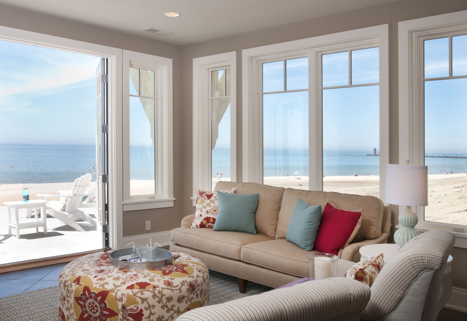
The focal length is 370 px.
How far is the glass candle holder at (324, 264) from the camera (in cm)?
163.4
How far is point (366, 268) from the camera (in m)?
1.553
